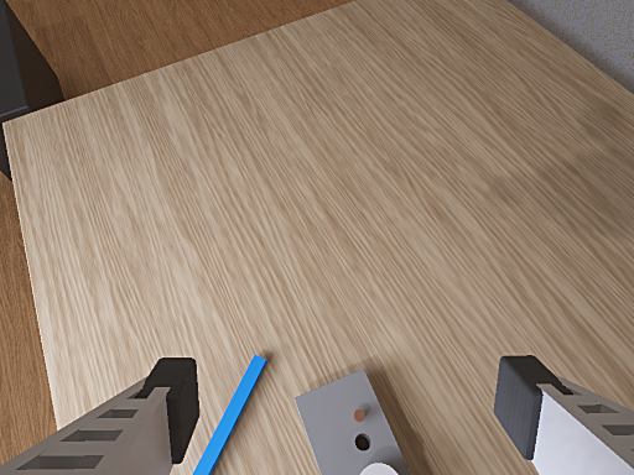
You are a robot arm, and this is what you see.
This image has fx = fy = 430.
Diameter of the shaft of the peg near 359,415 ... 0.01 m
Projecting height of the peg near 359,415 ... 0.01 m
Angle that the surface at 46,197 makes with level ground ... 0°
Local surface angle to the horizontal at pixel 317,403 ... 0°
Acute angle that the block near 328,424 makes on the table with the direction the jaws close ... 69°
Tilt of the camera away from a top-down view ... 31°
